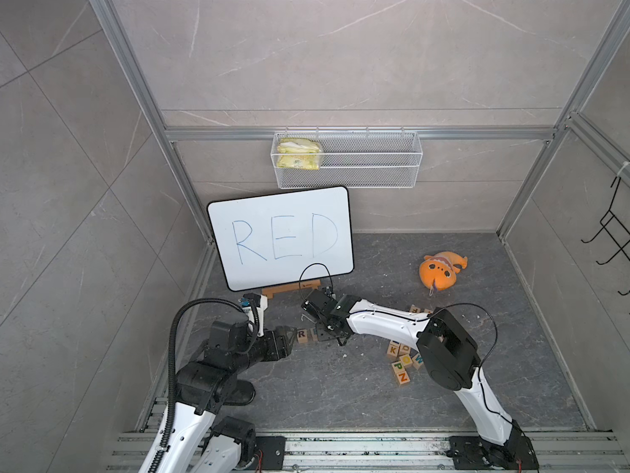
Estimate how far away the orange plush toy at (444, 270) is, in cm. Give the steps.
Real size ≈ 13.0 cm
Edges: (441, 252), (447, 289)
Size in pixels = √((447 − 441)² + (289 − 252)²) = 37 px
Focal length ≈ 310 px
Distance = focal length × real size ÷ size in pixels = 310 × 13.0 ÷ 37 = 108.9 cm
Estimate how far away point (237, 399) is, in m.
0.805
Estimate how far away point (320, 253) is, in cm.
99.6
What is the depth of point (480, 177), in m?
1.073
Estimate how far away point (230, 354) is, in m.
0.530
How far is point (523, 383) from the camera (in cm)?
86.6
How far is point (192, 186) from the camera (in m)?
1.085
